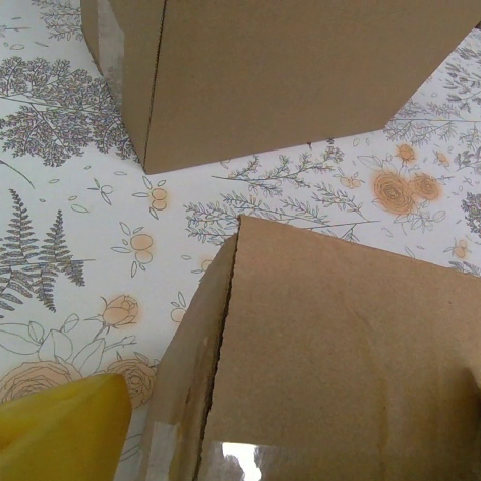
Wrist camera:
Lining the jaws up with the box @ x=325, y=358 requires a translation of 0 cm to the right and 2 cm up.
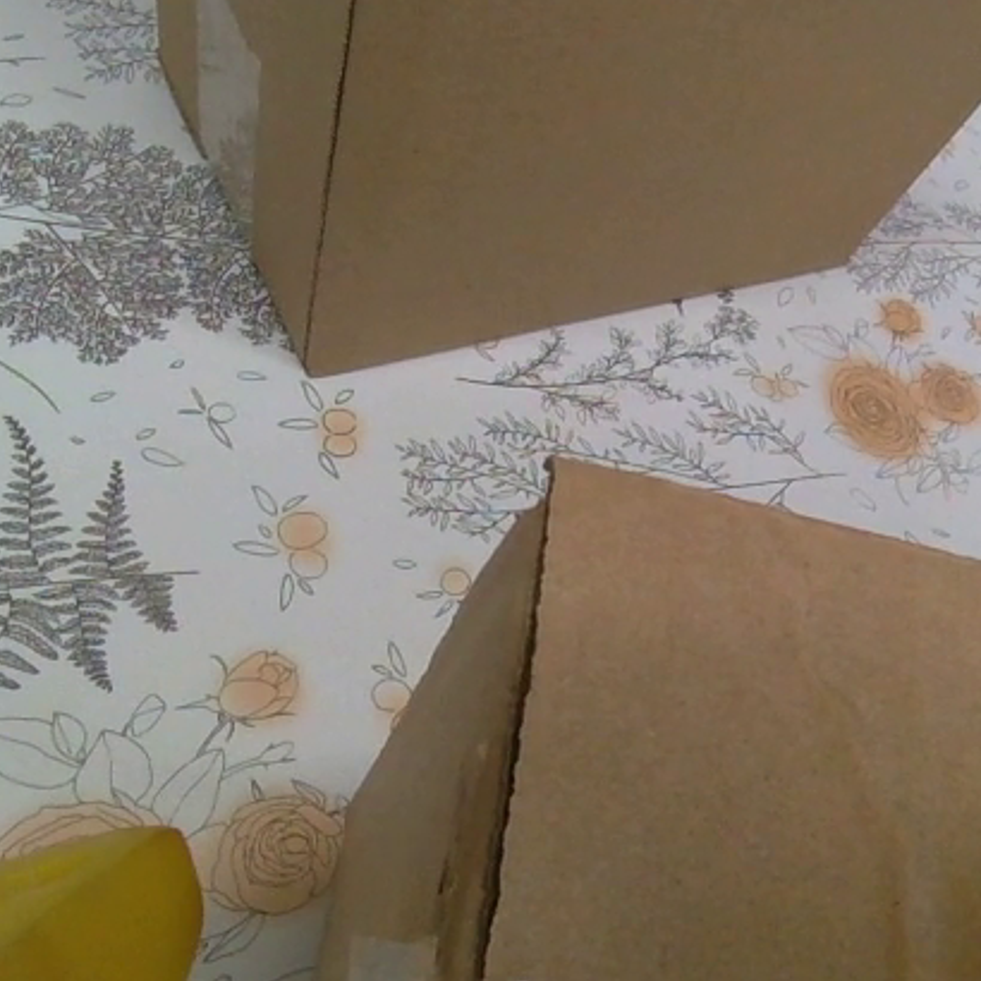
Lining the jaws up with the box @ x=474, y=144 requires a translation of 4 cm to the left and 6 cm up.
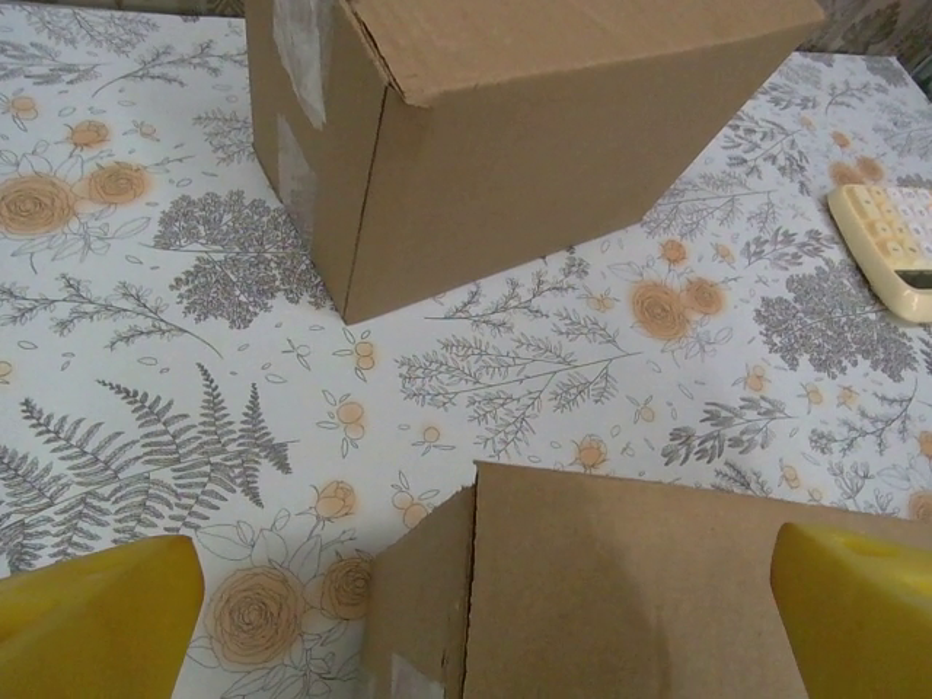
Lining the jaws up with the box @ x=455, y=139 requires a translation of 1 cm to the left and 5 cm up.
